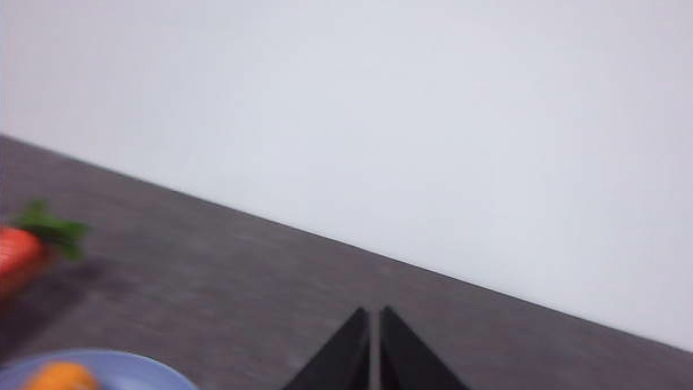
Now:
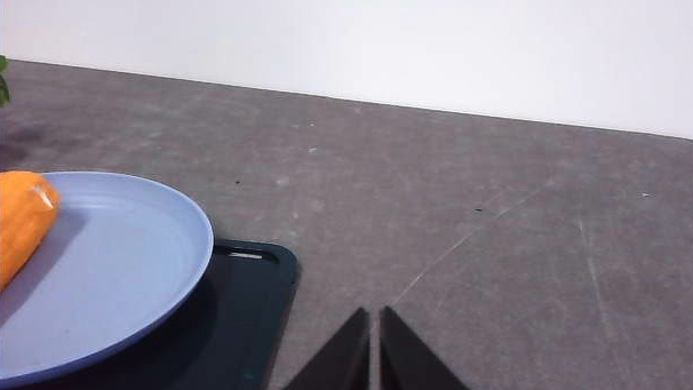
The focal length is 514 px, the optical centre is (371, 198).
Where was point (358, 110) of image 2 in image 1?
[387, 270]
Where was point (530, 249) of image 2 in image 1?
out of view
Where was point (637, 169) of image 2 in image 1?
out of view
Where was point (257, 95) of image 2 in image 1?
[298, 239]
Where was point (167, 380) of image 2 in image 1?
out of view
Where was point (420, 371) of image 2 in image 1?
on the gripper
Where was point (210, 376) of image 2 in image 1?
out of view
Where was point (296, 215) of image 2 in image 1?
out of view
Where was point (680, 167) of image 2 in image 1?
out of view
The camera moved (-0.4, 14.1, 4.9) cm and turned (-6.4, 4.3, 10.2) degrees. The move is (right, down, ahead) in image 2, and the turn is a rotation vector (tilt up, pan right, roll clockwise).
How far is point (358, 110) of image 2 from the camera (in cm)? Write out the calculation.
Match in image 1: (387, 270)
Lens distortion: small
Without the rotation = (387, 270) rotated by (6.4, -4.3, -10.2) degrees = (356, 212)
Parallax in y = 212 - 110 = 102 px
Pixels from centre = 212 - 198 = 14 px
Depth = (focal length * move down - pixels from centre * move ahead) / parallax = (514 * 14.1 - 14 * 4.9) / 102 = (7247.4 - 68.6) / 102 = 7178.8 / 102 = 70.4 cm
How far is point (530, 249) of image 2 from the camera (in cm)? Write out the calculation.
Match in image 1: out of view, so can't triangulate
Depth: about 42.9 cm
